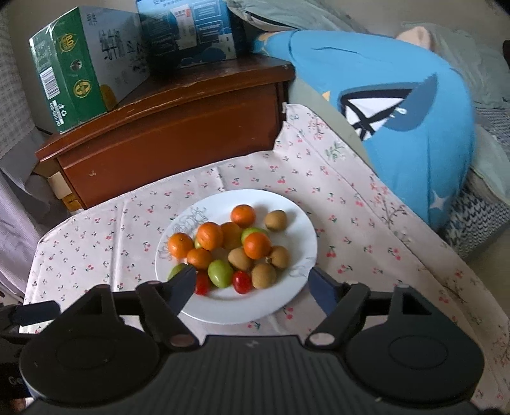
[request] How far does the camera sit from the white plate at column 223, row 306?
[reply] 242 millimeters
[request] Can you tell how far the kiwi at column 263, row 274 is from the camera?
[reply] 246 millimeters
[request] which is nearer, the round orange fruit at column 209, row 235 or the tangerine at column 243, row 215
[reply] the round orange fruit
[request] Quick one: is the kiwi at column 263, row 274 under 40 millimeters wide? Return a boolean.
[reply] true
